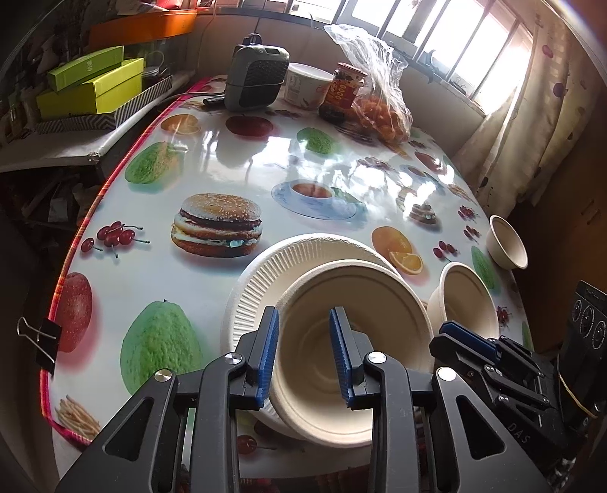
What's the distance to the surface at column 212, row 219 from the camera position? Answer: 22.8 cm
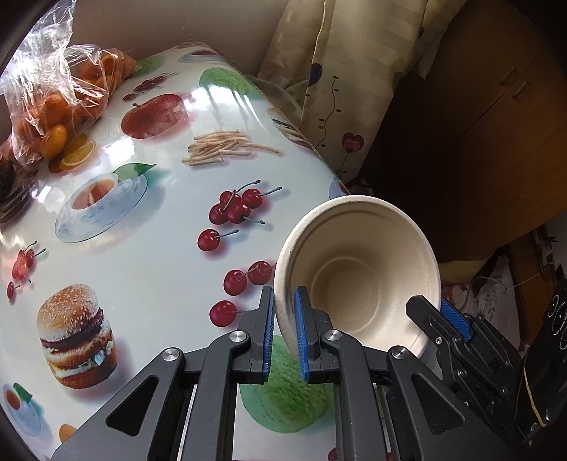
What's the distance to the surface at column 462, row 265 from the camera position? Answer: 62.3 cm
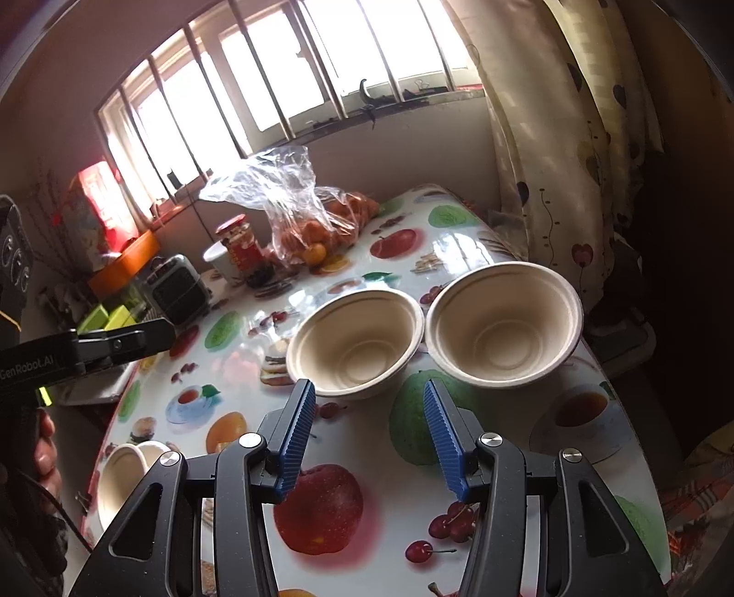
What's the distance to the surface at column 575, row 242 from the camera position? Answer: 37.1 cm
